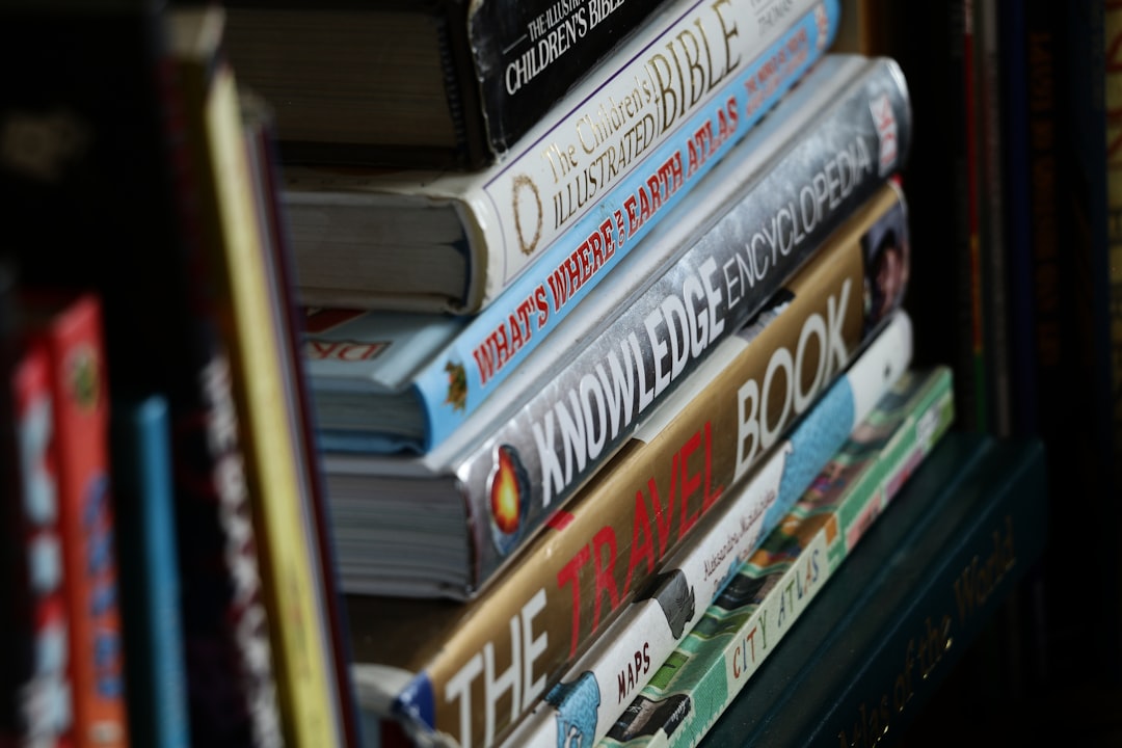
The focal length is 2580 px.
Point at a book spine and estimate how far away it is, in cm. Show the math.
Pixel: (685, 294)
Endpoints: (474, 563), (900, 79)
Size in pixels = sqrt((900 - 474)^2 + (563 - 79)^2) = 645 px
Real size: about 16.0 cm
Depth = focal length * real size / size in pixels = 2580 * 16.0 / 645 = 64.0 cm
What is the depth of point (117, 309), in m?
0.43
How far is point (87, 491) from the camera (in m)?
0.42
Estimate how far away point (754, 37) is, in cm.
67.1
